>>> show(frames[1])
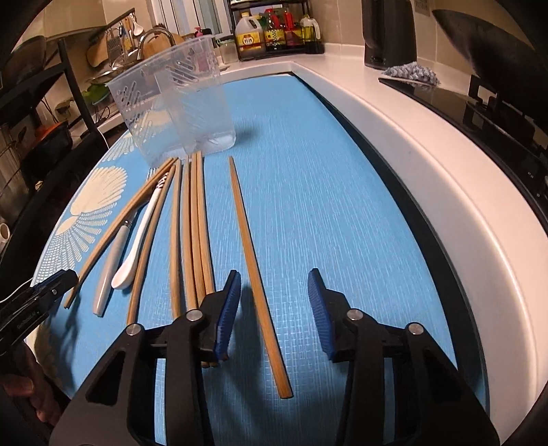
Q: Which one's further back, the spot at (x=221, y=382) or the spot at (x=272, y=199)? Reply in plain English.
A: The spot at (x=272, y=199) is further away.
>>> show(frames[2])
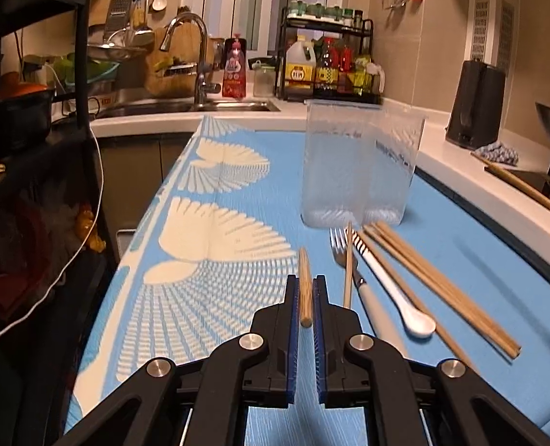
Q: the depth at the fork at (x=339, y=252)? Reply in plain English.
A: Estimated at 32.5 centimeters.
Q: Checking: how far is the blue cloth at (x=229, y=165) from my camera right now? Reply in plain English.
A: Looks like 53.8 centimeters.
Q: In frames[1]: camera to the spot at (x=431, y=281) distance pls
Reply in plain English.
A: 11.3 centimeters from the camera.
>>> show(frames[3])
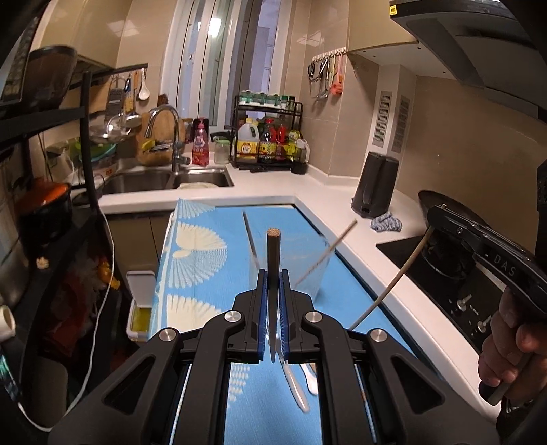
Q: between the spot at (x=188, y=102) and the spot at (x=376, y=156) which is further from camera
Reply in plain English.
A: Probably the spot at (x=188, y=102).
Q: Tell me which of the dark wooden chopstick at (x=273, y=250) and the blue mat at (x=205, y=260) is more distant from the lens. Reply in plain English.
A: The blue mat is farther.
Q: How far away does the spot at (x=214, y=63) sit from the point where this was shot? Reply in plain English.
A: The spot at (x=214, y=63) sits about 102.6 centimeters away.
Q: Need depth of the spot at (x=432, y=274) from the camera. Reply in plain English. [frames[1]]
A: Looks like 11.5 centimeters.
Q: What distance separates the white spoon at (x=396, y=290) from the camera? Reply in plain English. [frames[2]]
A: 26.1 centimeters from the camera.
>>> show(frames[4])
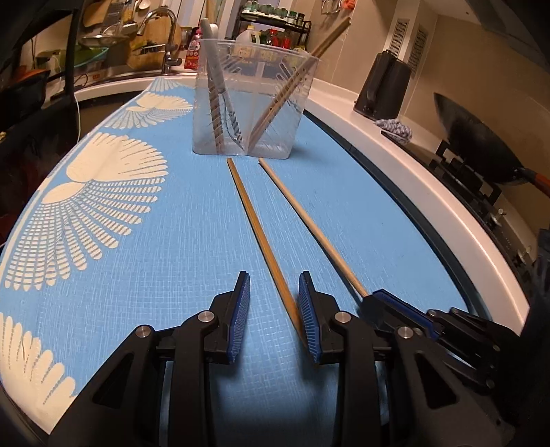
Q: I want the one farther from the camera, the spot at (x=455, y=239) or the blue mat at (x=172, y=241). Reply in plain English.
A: The spot at (x=455, y=239), by depth.
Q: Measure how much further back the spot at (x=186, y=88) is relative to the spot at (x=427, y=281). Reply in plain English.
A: Roughly 31.4 centimeters.
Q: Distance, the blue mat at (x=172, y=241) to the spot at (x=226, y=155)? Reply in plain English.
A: 15.7 centimeters or so.
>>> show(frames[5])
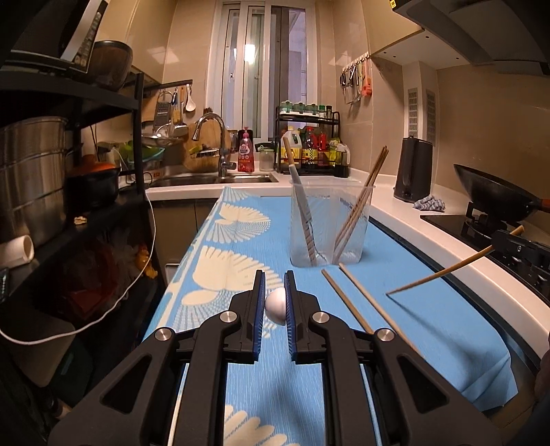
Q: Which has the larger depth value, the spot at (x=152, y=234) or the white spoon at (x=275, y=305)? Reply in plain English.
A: Looks like the spot at (x=152, y=234).
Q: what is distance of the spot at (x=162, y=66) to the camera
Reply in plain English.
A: Estimated at 97.9 centimeters.
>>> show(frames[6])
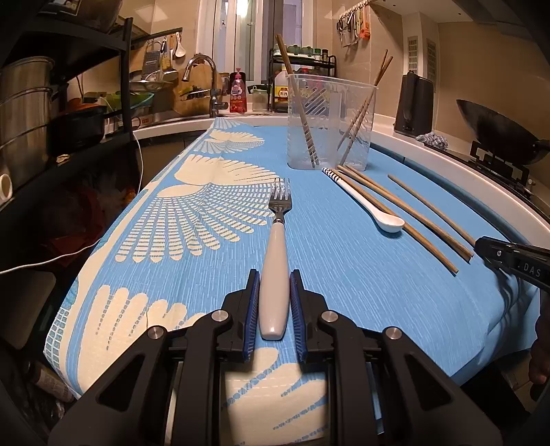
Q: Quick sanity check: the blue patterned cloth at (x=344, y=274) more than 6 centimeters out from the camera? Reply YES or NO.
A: YES
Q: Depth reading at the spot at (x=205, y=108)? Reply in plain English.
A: Maybe 104.4 centimeters.
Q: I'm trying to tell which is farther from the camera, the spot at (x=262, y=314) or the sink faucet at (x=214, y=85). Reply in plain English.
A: The sink faucet at (x=214, y=85), by depth.
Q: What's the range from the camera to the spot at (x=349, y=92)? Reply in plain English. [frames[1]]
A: The depth is 21.6 centimeters.
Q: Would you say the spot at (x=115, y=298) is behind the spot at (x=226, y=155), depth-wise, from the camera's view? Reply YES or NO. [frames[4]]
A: NO
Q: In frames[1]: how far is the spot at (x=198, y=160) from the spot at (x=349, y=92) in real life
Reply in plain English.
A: Best guess: 21.0 centimeters.
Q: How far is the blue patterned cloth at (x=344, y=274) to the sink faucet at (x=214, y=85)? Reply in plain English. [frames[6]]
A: It comes to 120.2 centimeters.
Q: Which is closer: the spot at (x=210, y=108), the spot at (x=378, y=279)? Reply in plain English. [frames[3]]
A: the spot at (x=378, y=279)
